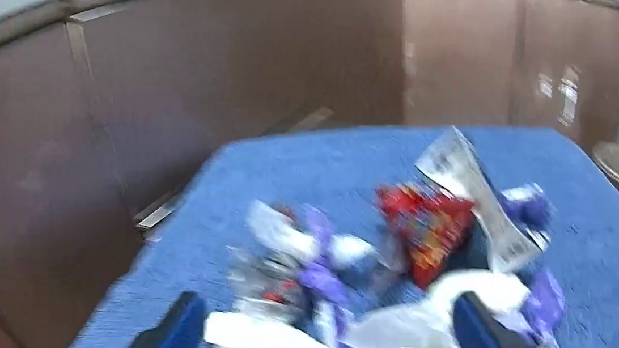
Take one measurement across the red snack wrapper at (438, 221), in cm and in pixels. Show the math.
Actual size ≈ 6.4 cm
Edges: (401, 238), (473, 206)
Size in the image = √((473 - 401)² + (238 - 206)²) = 79 px
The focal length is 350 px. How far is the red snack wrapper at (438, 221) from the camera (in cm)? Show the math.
Distance from the camera = focal length · actual size / size in the image = 350 · 6.4 / 79 = 28.4 cm
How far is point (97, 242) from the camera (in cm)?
39.8
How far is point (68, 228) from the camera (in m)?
0.354
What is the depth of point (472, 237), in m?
0.310
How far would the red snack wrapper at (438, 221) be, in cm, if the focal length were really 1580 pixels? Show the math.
Distance from the camera = focal length · actual size / size in the image = 1580 · 6.4 / 79 = 128.0 cm
